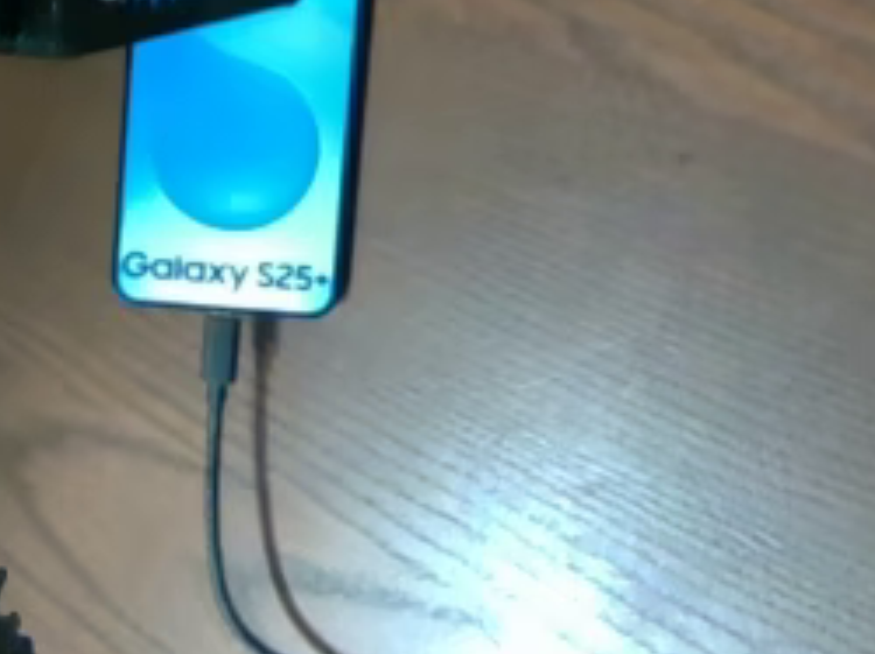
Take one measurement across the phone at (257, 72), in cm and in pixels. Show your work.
Actual size ≈ 7.8 cm
Edge pixels: (132, 62), (363, 81)
Size in pixels = √((363 − 132)² + (81 − 62)²) = 232 px
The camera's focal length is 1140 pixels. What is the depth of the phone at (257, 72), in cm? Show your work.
Depth = focal length × actual size ÷ size in pixels = 1140 × 7.8 ÷ 232 = 38.3 cm
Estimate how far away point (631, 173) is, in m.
0.35
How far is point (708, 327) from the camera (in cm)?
33.9
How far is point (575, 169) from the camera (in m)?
0.35
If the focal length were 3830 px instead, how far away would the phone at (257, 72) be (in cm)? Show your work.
Depth = focal length × actual size ÷ size in pixels = 3830 × 7.8 ÷ 232 = 128.8 cm
